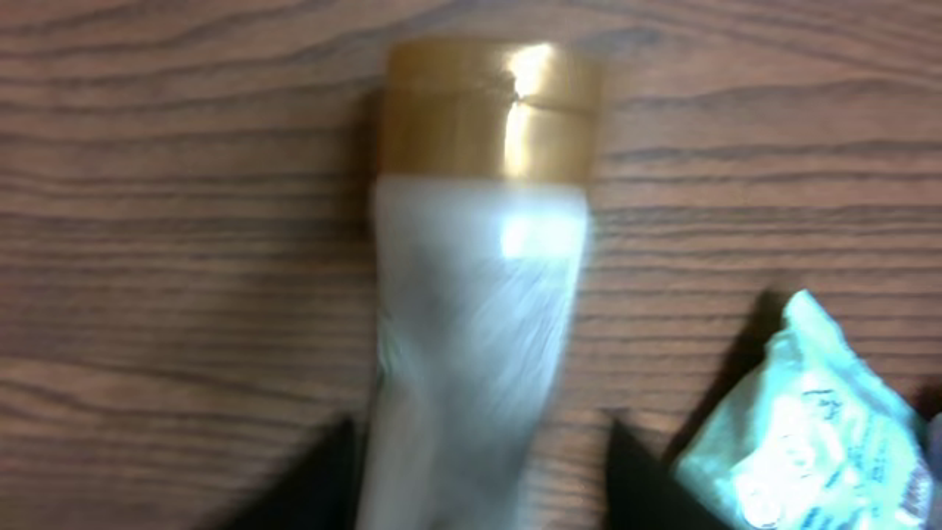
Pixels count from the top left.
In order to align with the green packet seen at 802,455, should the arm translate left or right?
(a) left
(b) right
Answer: b
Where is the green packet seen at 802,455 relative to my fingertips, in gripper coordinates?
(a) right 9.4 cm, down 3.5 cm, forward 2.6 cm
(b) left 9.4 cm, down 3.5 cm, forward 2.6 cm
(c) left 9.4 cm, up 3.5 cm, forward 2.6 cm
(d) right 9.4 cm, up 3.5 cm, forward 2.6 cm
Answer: a
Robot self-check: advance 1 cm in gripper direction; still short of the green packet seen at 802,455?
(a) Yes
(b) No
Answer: a
